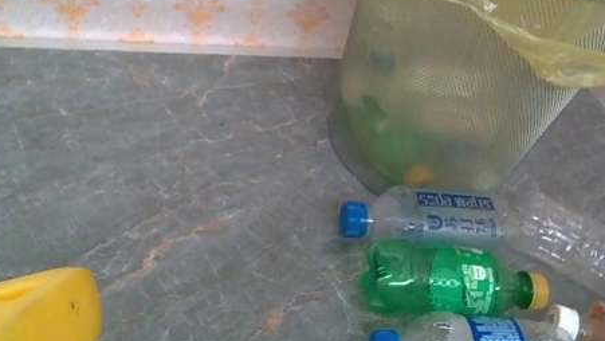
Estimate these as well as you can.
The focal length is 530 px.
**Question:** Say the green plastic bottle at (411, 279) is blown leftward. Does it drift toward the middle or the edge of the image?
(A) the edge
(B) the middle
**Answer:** B

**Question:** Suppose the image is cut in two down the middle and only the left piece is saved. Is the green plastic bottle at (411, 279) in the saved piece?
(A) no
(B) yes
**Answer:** A

